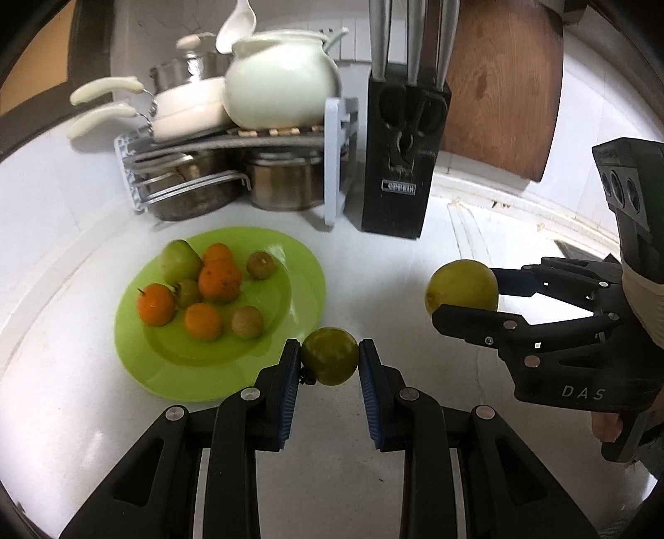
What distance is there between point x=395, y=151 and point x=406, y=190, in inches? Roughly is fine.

2 in

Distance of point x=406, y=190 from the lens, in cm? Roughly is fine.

29 cm

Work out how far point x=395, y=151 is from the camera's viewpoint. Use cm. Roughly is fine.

26 cm

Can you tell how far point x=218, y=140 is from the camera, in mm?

271 mm

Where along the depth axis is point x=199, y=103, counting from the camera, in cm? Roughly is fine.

27 cm

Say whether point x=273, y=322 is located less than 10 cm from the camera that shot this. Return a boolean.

False

